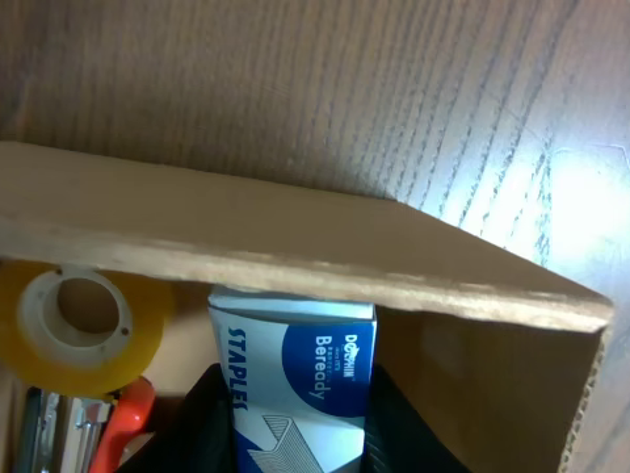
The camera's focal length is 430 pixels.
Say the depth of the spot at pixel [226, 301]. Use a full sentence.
In camera coordinates, the spot at pixel [226, 301] has a depth of 72 mm.

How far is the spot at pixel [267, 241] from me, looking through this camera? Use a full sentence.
The range from the camera to the spot at pixel [267, 241] is 60 mm.

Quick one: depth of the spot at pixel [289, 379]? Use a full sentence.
The spot at pixel [289, 379] lies at roughly 75 mm from the camera.

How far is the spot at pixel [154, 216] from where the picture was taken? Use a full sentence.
As far as I can tell, the spot at pixel [154, 216] is 62 mm from the camera.

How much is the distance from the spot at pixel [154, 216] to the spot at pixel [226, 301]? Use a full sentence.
The Euclidean distance from the spot at pixel [154, 216] to the spot at pixel [226, 301] measures 19 mm.

